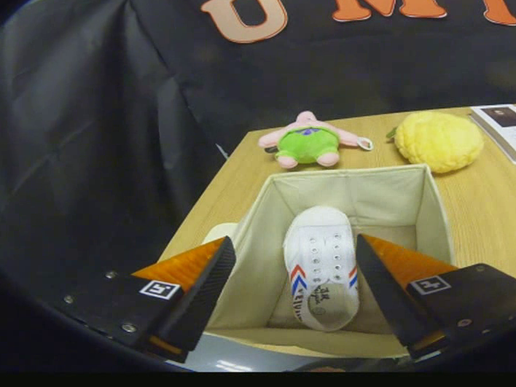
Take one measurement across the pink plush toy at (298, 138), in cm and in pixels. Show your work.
Actual size ~ 22.9 cm
Edge pixels: (258, 141), (357, 136)
Size in pixels = sqrt((357 - 258)**2 + (141 - 136)**2) = 99 px
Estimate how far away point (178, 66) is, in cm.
75.4
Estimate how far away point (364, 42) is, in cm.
63.4
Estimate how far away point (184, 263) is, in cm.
10.6
